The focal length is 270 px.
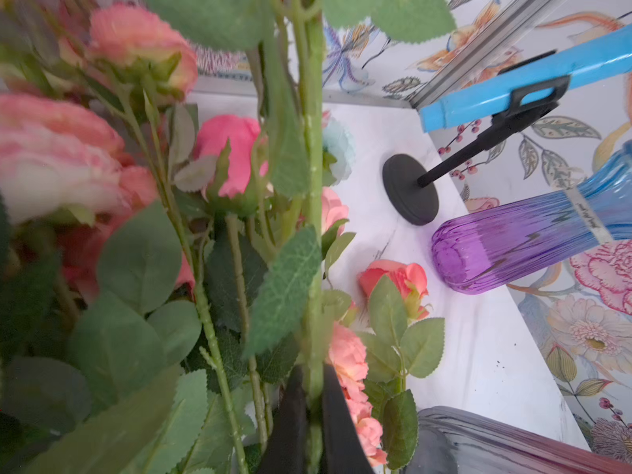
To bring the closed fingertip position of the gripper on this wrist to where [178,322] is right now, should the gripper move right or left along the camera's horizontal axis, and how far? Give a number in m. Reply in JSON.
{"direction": "left", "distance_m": 0.075}

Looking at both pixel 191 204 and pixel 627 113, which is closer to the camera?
pixel 191 204

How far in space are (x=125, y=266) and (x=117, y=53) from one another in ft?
0.459

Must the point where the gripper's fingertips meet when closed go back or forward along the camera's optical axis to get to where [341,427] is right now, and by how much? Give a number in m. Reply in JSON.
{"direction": "back", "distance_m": 0.029}

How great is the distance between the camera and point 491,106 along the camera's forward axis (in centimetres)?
25.4

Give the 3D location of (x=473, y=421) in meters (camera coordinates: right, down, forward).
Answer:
(0.135, 0.148, 0.232)

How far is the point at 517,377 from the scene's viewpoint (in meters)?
0.413

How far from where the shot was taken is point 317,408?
0.077 m

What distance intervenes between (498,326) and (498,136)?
286 millimetres

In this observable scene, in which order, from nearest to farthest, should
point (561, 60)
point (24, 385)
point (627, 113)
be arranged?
point (24, 385) < point (561, 60) < point (627, 113)

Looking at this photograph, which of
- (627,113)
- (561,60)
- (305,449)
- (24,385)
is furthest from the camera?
(627,113)

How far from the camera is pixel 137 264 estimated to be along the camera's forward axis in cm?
12.2

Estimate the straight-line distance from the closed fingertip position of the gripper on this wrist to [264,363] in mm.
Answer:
75

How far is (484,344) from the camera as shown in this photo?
0.393 meters

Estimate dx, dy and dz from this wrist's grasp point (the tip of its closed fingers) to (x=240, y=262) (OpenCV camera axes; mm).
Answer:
(-46, -34, 65)

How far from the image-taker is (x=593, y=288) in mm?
462

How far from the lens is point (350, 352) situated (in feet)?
0.610

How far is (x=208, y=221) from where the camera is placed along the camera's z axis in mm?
168

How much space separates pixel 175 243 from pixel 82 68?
14.0cm

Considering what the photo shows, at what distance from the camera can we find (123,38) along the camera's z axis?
0.168 metres

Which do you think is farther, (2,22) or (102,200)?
(2,22)

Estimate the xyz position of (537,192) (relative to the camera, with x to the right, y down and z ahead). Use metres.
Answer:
(0.403, -0.076, 0.484)

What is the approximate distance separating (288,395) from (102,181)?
0.115 m

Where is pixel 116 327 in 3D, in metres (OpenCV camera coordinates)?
(-0.075, 0.032, 0.100)

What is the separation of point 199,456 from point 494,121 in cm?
39.8

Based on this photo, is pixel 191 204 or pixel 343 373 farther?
pixel 343 373

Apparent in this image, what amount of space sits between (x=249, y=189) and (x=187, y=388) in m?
0.101
